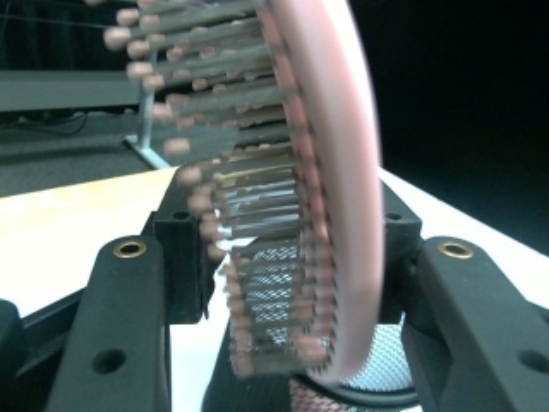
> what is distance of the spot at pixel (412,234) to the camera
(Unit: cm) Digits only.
8.5
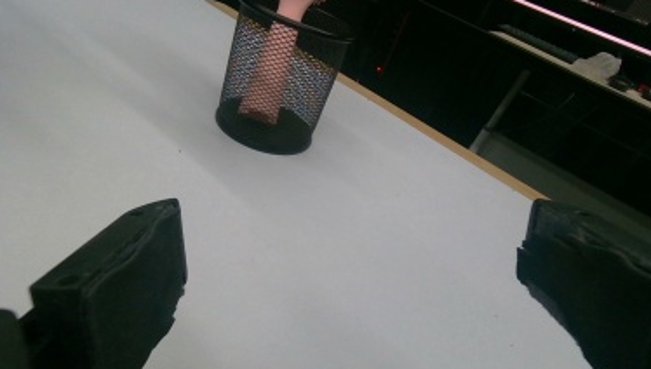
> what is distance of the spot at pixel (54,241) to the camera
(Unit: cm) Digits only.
16.8
